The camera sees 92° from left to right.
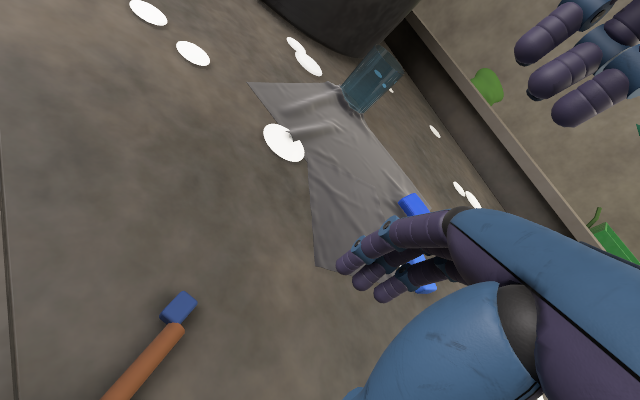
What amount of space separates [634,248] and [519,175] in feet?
4.619

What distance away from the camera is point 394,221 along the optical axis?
17.7 centimetres

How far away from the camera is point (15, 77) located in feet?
1.259

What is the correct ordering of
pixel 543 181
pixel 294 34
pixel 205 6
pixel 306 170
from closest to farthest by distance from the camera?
pixel 306 170
pixel 205 6
pixel 294 34
pixel 543 181

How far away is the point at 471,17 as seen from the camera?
2706mm

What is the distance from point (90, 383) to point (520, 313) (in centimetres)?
35.3

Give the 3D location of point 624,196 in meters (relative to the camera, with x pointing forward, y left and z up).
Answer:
(2.098, -2.062, 0.024)

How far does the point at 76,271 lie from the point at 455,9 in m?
3.393

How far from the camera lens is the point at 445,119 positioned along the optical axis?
1.663 metres

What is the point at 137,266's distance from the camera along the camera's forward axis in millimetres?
353

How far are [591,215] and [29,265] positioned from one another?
2.936 meters

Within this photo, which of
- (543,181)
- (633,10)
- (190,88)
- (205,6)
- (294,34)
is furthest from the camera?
(543,181)

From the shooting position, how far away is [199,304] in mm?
373

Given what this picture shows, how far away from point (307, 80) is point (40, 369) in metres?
0.834

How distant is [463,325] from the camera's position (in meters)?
0.075

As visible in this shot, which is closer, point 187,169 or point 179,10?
point 187,169

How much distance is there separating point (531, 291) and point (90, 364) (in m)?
0.359

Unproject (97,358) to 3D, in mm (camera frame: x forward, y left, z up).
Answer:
(289, 208, -148)

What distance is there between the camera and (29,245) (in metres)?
0.303

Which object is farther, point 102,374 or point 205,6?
point 205,6

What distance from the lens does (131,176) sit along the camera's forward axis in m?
0.407

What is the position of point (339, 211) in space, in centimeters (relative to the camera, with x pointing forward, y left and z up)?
(65.0, -4.1, -2.4)
